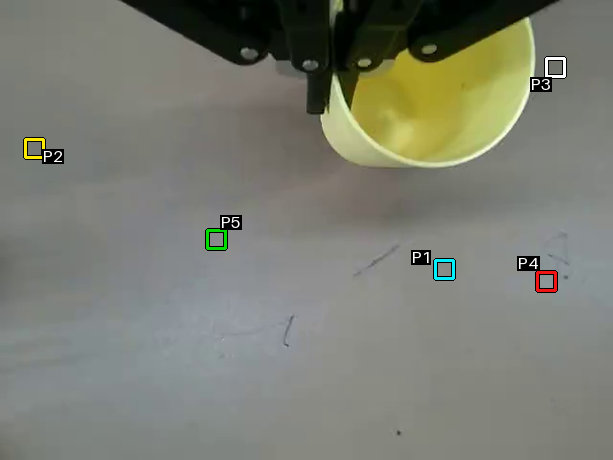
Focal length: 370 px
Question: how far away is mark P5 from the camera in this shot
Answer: Seen from the camera, mark P5 lies at a depth of 252 mm.

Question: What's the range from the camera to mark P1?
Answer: The scene depth at mark P1 is 252 mm.

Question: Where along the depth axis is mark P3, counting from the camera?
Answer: The distance between the lens and mark P3 is 271 mm.

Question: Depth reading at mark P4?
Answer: Mark P4 lies at roughly 252 mm from the camera.

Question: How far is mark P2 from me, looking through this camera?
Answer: The depth of mark P2 is 256 mm.

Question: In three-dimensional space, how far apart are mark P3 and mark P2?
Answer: Mark P2 lies at a distance from mark P3 of about 379 mm.

